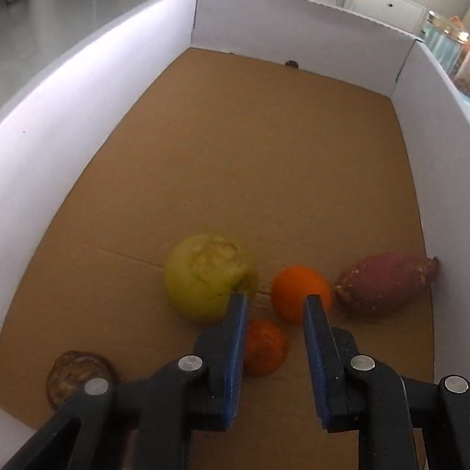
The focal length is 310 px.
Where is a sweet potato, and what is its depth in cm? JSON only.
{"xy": [384, 283], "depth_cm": 17.1}
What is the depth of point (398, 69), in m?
0.34
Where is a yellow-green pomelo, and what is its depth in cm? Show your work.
Location: (207, 275)
Edge pixels: (171, 305), (239, 247)
Size in pixels = sqrt((239 - 171)**2 + (305 - 247)**2) = 89 px
Actual size ~ 4.5 cm
Distance from the camera = focal length * actual size / size in pixels = 310 * 4.5 / 89 = 15.7 cm
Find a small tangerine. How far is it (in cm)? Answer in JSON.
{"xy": [265, 346], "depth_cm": 14.3}
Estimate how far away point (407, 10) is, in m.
2.04
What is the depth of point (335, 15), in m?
0.31
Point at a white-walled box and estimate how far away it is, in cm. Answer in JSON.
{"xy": [24, 131], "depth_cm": 12.9}
